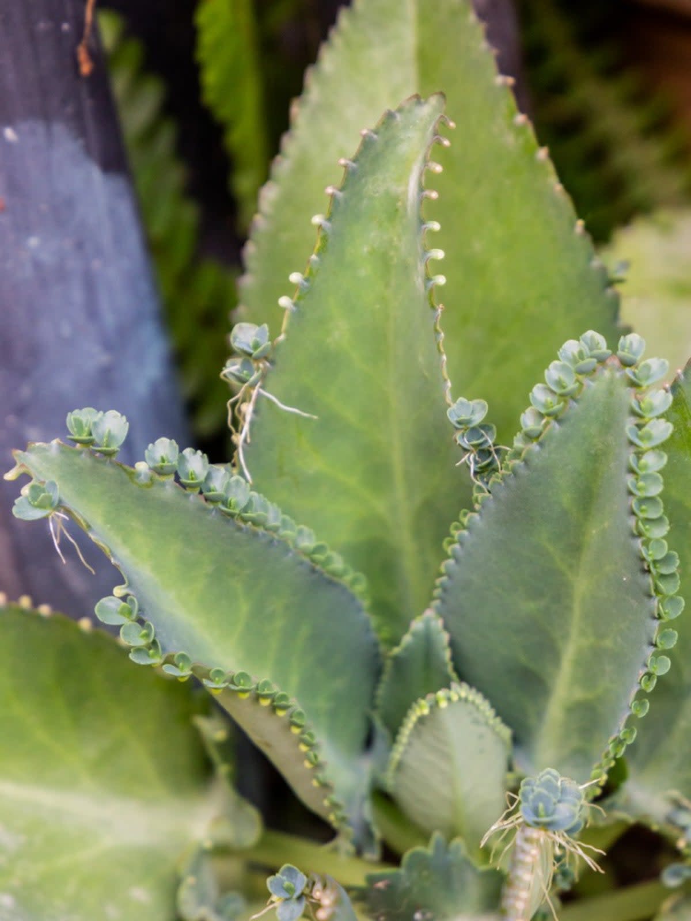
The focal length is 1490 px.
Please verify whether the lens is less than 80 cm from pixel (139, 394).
yes
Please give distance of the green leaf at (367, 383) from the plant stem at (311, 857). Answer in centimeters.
~10.2 cm
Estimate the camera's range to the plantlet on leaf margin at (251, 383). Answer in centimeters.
I'd estimate 28.4 cm.
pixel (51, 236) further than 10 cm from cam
yes
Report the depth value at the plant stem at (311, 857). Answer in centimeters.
Roughly 31.2 cm.
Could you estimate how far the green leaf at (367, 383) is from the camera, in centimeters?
It's about 28.9 cm away.
